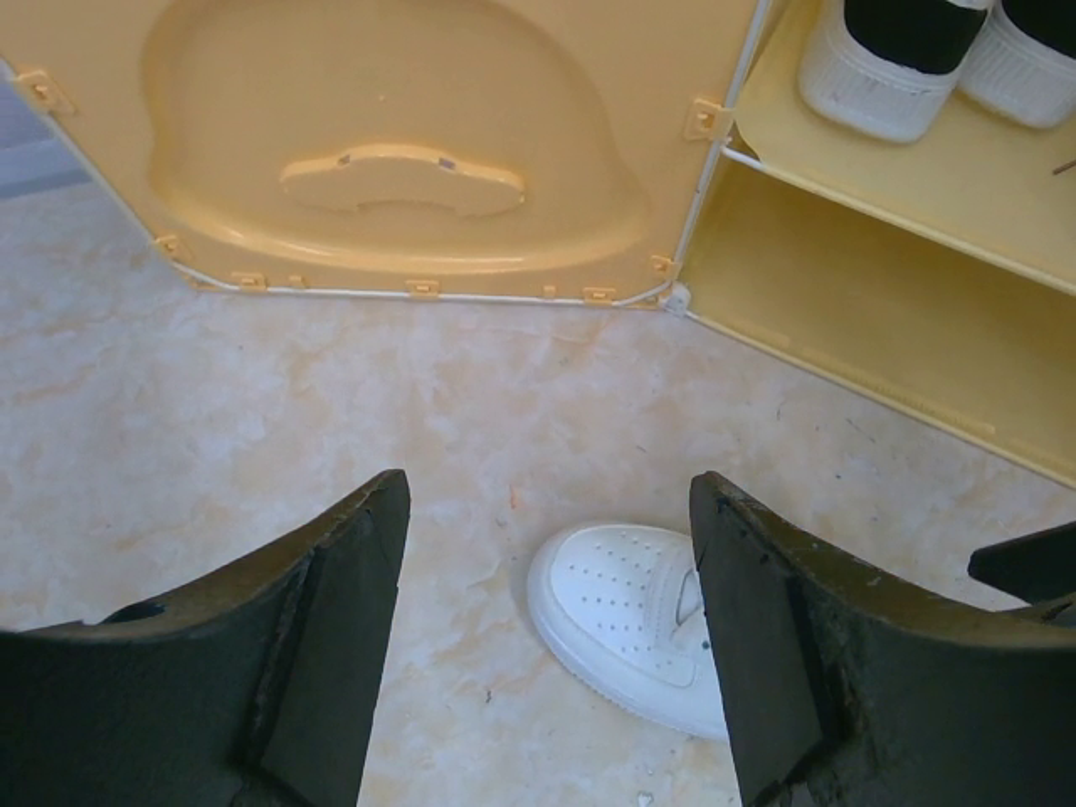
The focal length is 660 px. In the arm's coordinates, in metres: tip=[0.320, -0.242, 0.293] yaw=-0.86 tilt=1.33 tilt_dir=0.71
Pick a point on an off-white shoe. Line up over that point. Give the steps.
Off-white shoe: pixel (614, 597)
Spot straight below the gripper: (549, 632)
Gap right in the picture ≈ 0.034 m
Gap up in the picture ≈ 0.015 m
Picture right, in the arm's axes = (cos(yaw), sin(yaw)) = (cos(-0.86), sin(-0.86)) = (0.652, -0.758)
Picture up, in the arm's axes = (-sin(yaw), cos(yaw)) = (0.758, 0.652)
Move = gap right × picture right + gap up × picture up = 0.034 × (0.652, -0.758) + 0.015 × (0.758, 0.652) = (0.034, -0.016) m
Goal = tip + move = (0.320, -0.242) + (0.034, -0.016) = (0.354, -0.258) m
Distance to move = √(0.034² + (-0.016)²) = 0.038 m
Lined up before moving (within 0.02 m)? 0.038 ≥ 0.02, so no
